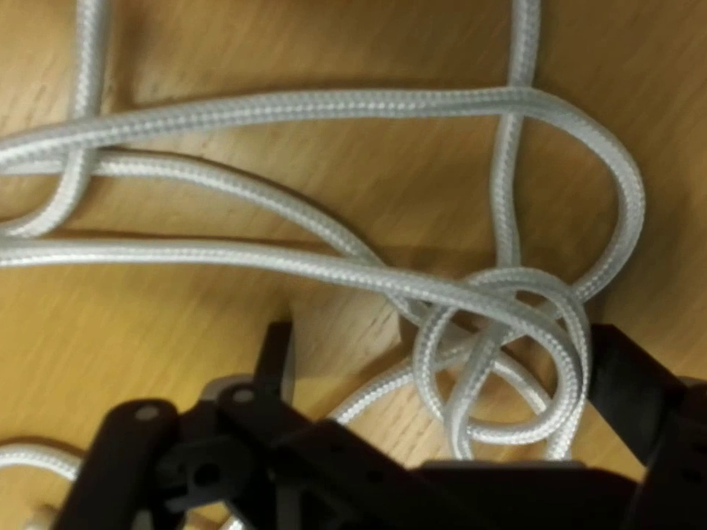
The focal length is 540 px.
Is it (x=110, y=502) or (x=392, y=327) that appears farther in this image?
(x=392, y=327)

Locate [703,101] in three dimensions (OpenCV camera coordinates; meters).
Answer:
(0.089, -0.042, 0.140)

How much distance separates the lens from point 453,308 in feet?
0.47

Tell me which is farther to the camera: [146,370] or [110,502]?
[146,370]

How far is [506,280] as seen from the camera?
0.14 meters

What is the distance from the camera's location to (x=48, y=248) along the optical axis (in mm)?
140

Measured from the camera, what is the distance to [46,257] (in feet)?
0.46

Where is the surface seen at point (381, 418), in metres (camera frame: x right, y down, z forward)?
(0.009, 0.048, 0.169)

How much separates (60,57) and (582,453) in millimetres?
190

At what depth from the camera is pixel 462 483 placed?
0.09 metres

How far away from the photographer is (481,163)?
14.2 cm

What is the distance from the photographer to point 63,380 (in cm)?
15.9

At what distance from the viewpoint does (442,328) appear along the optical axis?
0.15 metres

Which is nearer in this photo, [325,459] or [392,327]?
[325,459]

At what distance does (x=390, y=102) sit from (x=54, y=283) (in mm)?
104

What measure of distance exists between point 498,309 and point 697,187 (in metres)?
0.07

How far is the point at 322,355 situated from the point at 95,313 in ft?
0.22

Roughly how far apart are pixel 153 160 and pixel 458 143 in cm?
7.8

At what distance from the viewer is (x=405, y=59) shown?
133 millimetres

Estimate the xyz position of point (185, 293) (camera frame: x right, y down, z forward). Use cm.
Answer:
(-4.8, 0.8, 15.2)

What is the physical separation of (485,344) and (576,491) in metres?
0.06
